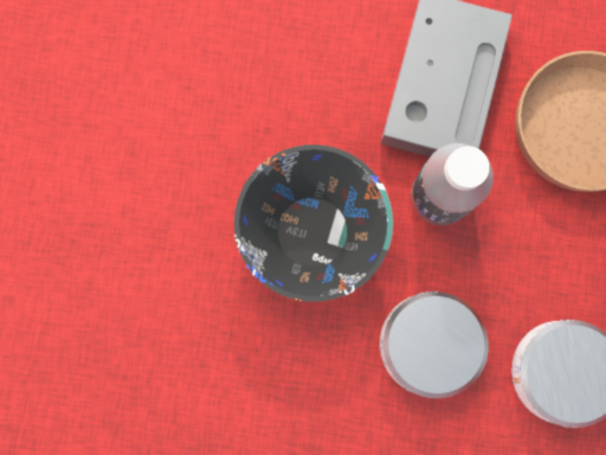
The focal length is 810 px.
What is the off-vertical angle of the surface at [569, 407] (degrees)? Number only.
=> 90
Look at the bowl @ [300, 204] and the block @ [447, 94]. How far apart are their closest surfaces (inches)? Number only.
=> 2
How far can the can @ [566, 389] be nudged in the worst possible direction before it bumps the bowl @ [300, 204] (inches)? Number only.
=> 5
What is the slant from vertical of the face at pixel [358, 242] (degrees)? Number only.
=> 29
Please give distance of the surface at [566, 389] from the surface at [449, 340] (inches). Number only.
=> 4
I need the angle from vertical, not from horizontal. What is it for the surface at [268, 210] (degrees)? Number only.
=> 28
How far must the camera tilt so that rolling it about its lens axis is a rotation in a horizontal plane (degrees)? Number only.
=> 8
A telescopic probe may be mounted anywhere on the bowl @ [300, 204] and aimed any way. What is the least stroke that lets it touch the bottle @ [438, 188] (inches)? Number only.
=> 1
